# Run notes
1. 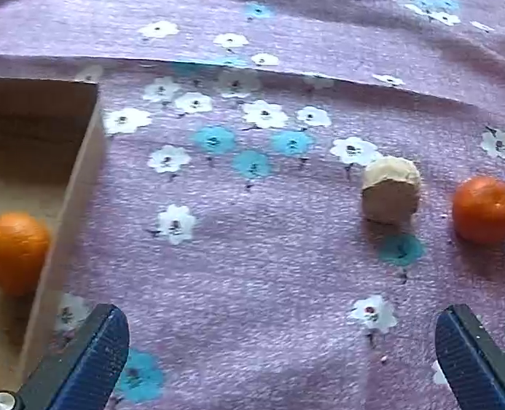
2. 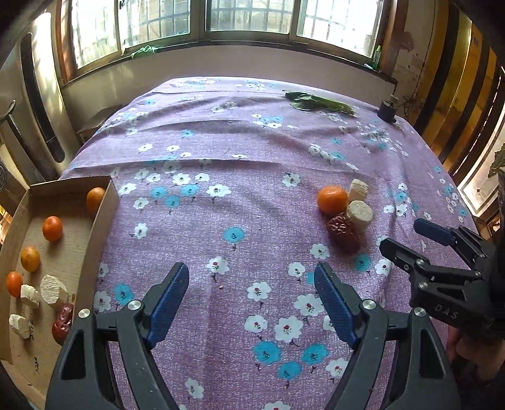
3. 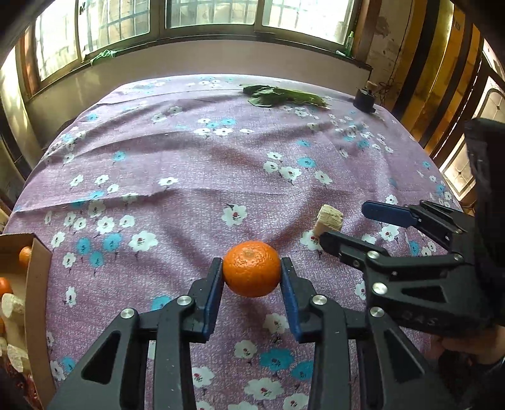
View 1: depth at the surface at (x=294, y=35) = 30.4 cm
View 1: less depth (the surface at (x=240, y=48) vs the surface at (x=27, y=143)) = The surface at (x=27, y=143)
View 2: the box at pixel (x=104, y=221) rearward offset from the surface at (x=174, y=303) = 8.3 cm
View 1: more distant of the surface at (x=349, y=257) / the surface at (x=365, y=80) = The surface at (x=365, y=80)
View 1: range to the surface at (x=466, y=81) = 27.9 cm
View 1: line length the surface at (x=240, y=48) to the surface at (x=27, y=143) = 15.3 cm
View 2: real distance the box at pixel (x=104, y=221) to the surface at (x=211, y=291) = 14.3 cm
